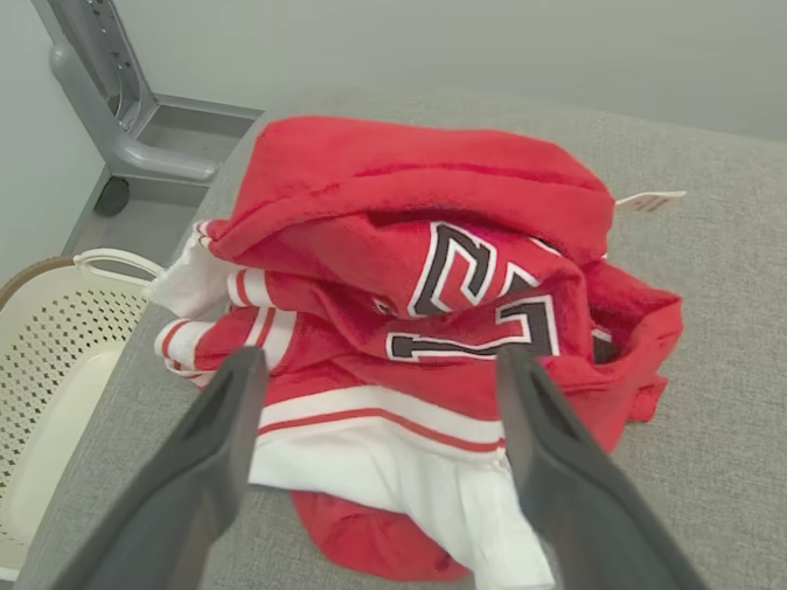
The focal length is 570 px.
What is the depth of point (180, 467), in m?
0.077
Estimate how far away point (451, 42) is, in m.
0.667
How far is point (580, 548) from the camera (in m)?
0.073
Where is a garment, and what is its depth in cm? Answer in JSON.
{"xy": [402, 256], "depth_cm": 17.9}
